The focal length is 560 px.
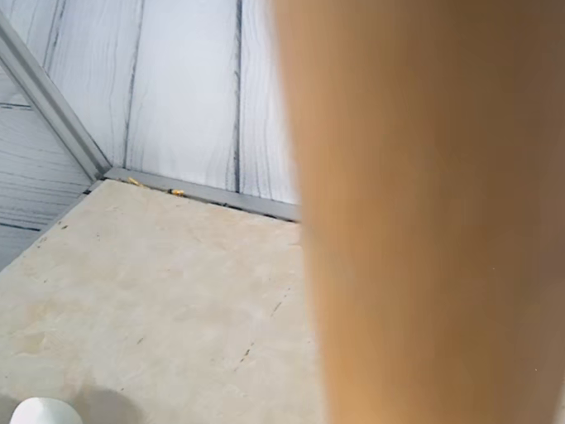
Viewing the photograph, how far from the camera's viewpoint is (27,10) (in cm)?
75.5

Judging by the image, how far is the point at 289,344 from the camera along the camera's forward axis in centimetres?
50.3

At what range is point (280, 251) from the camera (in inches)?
23.59

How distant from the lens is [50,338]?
64.6 cm

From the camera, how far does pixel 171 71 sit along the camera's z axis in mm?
663

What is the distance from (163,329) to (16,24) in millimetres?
423

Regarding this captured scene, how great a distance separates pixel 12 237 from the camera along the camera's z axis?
84.5 centimetres

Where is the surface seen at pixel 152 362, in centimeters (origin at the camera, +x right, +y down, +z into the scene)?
(-11.1, 13.3, 55.8)

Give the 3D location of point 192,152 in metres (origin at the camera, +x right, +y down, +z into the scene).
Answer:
(-0.099, -0.065, 0.744)

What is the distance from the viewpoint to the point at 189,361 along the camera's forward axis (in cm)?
54.1

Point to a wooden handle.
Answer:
[464,151]

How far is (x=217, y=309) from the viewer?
22.60 inches
